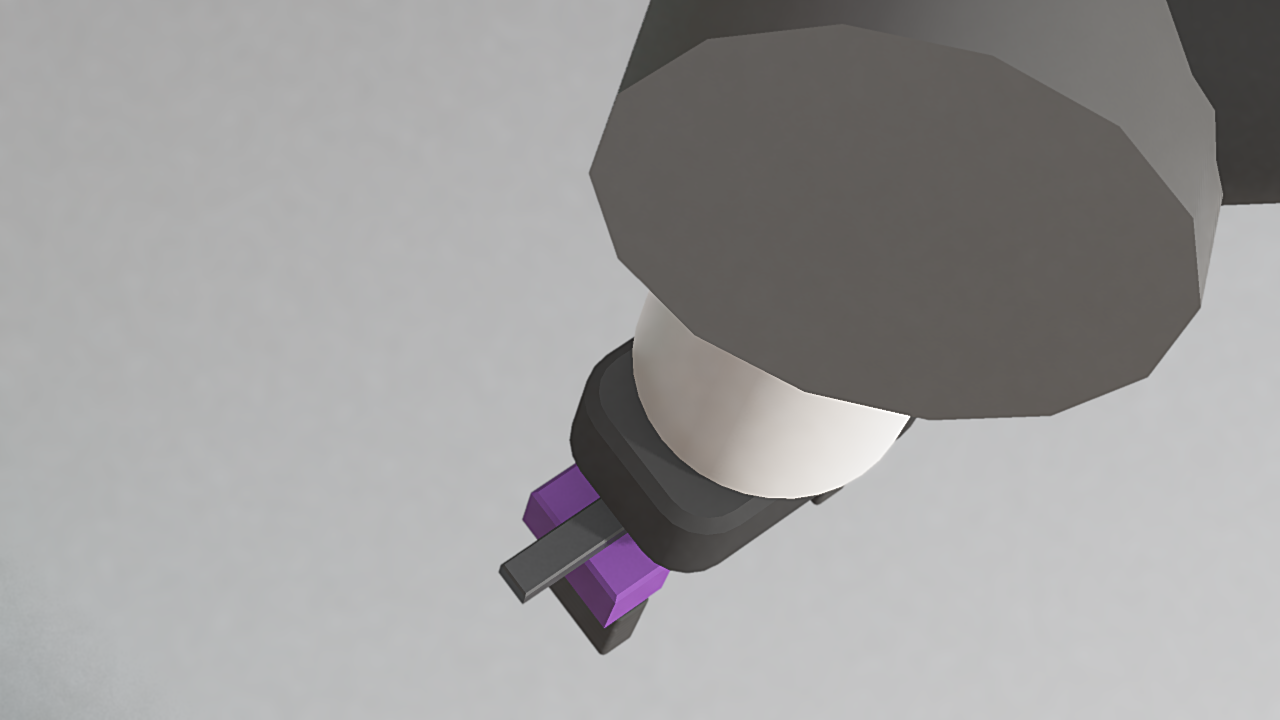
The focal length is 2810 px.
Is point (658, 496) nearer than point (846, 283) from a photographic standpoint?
No

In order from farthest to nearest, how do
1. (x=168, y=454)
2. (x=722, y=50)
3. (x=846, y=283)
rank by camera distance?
(x=168, y=454), (x=846, y=283), (x=722, y=50)

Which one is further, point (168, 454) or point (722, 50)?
point (168, 454)

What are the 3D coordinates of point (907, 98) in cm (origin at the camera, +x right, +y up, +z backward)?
(3.5, 3.4, -36.7)

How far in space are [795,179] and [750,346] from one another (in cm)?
4.3

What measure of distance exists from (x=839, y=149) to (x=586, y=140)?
68.87 inches

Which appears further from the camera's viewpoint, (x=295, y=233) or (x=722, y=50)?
(x=295, y=233)

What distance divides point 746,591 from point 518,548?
0.159 meters

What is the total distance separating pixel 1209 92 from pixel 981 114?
0.036m

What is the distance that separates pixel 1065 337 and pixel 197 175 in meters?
1.753

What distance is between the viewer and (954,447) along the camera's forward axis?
196.8 centimetres

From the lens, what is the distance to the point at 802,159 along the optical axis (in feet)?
1.258

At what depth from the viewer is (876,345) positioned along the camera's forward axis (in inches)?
16.31

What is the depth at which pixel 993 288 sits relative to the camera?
0.395 m

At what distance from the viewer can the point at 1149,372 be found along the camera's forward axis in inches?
15.82

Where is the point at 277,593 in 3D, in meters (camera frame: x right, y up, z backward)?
(-0.245, -0.158, -1.903)

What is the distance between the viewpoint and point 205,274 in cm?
205.3

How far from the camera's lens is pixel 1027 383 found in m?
0.412

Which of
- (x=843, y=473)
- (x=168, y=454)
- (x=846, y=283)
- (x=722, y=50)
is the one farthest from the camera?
(x=168, y=454)

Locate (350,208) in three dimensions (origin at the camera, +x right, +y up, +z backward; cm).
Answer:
(-21.5, 11.2, -208.6)

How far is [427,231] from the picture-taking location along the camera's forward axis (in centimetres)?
207.4

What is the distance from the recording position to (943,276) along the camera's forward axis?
1.300 feet

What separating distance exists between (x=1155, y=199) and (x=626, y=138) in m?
0.073
